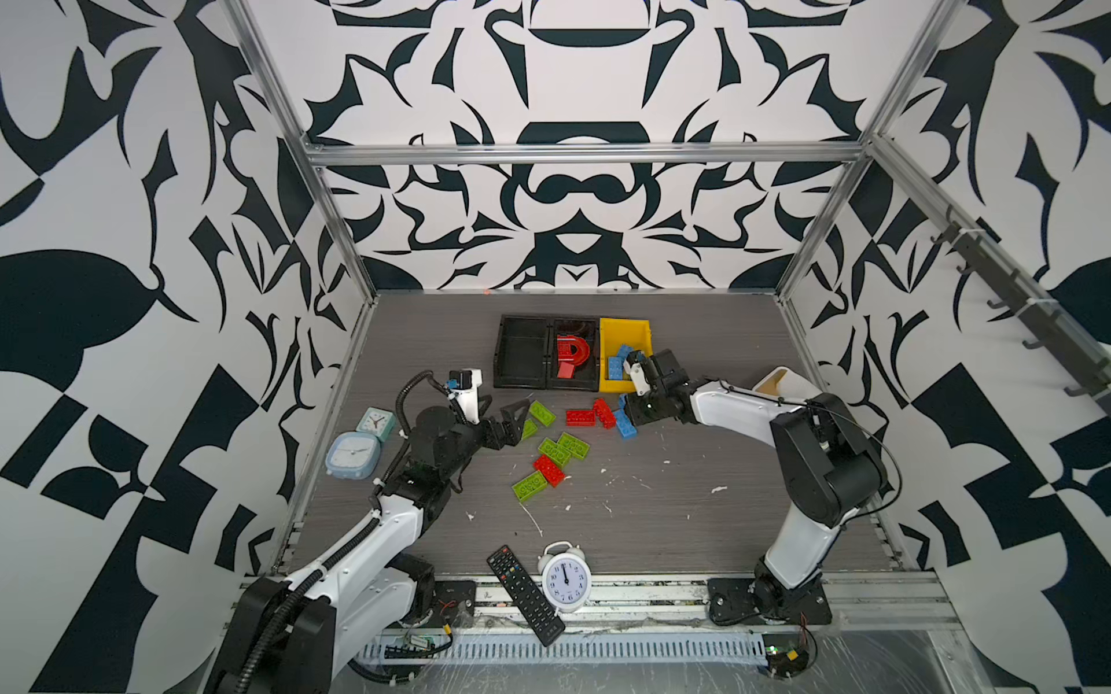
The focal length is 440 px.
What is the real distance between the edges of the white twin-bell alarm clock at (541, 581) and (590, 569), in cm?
8.8
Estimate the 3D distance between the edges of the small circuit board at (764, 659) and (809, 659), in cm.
7.1
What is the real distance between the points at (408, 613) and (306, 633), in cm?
26.6
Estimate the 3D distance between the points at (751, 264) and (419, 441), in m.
1.02
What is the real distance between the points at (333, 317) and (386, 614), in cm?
75.3
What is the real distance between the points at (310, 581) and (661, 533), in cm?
60.7
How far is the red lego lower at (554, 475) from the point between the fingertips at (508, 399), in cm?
19.2
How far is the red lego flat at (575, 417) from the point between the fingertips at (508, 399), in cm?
20.9
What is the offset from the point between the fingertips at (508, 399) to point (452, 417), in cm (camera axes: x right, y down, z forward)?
-6.2, 0.2, -18.0
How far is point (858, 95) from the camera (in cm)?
89.0
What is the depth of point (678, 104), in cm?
89.0
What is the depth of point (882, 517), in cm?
90.5
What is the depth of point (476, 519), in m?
0.85
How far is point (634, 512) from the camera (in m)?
0.86
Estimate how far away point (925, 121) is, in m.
0.82
